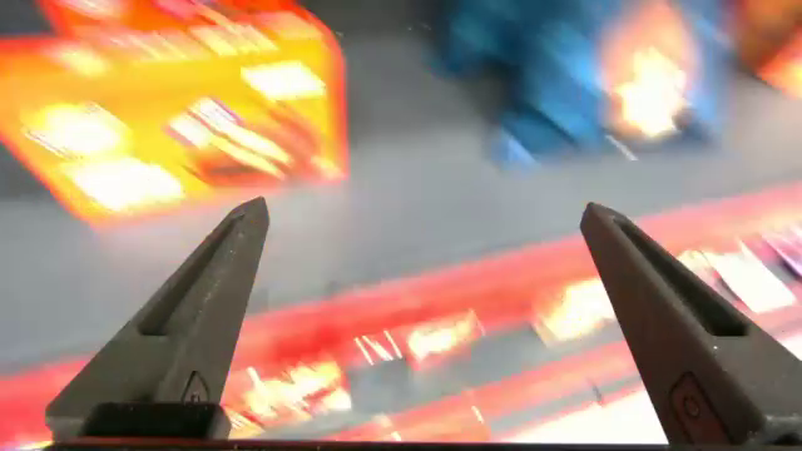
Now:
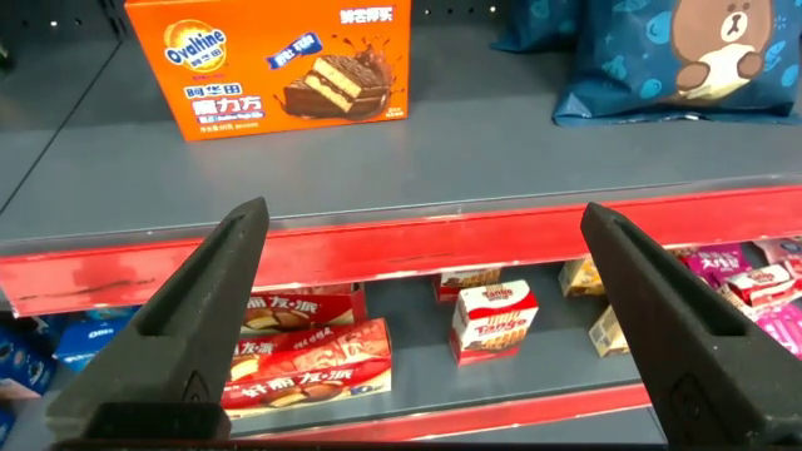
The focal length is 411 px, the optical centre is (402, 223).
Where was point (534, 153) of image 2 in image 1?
[476, 201]
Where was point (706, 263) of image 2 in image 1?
hidden
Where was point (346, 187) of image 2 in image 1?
[277, 265]
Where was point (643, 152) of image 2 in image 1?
[583, 190]
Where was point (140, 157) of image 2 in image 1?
[22, 250]
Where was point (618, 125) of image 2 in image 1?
[557, 159]
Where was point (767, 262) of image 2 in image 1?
hidden
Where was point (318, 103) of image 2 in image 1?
[236, 163]
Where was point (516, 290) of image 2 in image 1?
hidden
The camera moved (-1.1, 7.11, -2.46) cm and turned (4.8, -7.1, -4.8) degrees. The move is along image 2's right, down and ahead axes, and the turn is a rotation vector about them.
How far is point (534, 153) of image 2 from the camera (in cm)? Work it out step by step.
Match in image 1: (476, 201)
Lens distortion: small
With the camera's turn undone = (476, 201) rotated by (-4.8, 7.1, 4.8) degrees = (530, 244)
Disparity in y = 244 - 153 = 91 px
Pixels from centre = 244 - 223 = 21 px
Depth = (focal length · move down - pixels from centre · move ahead) / disparity = (411 · 7.11 - 21 · (-2.46)) / 91 = (2922.21 - (-51.66)) / 91 = 2973.87 / 91 = 32.7 cm
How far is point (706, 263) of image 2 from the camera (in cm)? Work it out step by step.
Match in image 1: hidden, so can't triangulate
Depth by eye ≈ 68.7 cm
